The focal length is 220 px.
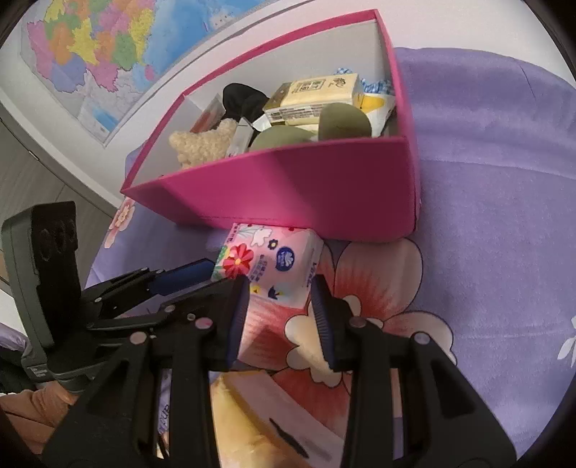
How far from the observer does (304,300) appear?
0.141 meters

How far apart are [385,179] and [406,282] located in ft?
0.256

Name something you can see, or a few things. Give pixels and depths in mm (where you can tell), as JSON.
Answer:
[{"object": "wall map", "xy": [107, 47]}, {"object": "yellow tissue pack", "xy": [313, 94], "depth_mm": 142}, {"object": "green plush", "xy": [343, 122], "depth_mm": 87}, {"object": "red flower", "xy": [238, 260], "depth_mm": 159}, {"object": "pink box", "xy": [288, 187], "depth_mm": 103}, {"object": "beige teddy bear", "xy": [205, 142], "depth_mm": 195}]

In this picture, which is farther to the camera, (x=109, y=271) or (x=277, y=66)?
(x=109, y=271)

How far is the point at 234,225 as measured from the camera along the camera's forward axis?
18.2 centimetres

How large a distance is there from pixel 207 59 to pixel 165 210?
223 millimetres

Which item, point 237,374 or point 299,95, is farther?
point 299,95

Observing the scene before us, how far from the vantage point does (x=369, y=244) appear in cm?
14.2

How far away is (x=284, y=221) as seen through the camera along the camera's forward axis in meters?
0.148

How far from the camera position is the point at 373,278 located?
0.130 meters

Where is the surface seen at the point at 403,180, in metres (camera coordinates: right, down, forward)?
(0.045, -0.016, 0.071)

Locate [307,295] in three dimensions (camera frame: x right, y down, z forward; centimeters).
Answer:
(1.9, 4.7, 14.4)

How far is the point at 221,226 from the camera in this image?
0.697ft

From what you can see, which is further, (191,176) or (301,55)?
(301,55)

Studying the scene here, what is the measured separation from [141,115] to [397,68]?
0.517 meters

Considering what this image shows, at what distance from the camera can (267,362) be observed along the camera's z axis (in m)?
0.135

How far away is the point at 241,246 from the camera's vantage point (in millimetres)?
165

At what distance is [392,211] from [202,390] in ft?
0.338
